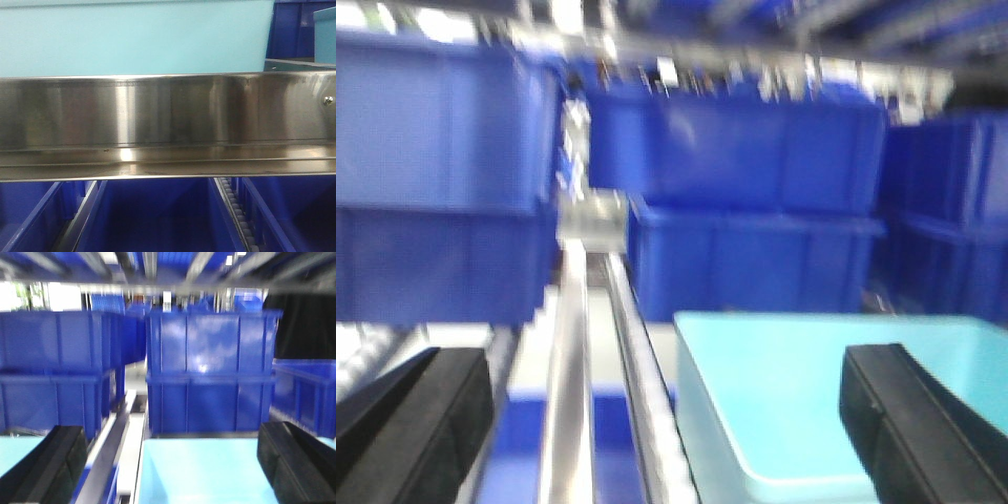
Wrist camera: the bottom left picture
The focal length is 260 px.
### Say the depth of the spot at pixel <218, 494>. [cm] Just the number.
43.4

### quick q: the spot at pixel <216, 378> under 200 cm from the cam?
Yes

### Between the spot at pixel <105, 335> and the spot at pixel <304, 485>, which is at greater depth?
spot at pixel <105, 335>

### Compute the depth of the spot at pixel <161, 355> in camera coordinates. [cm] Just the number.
66.9

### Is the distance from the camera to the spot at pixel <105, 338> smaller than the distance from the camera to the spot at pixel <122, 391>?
Yes

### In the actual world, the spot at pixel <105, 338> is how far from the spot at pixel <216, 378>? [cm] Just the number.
31.3

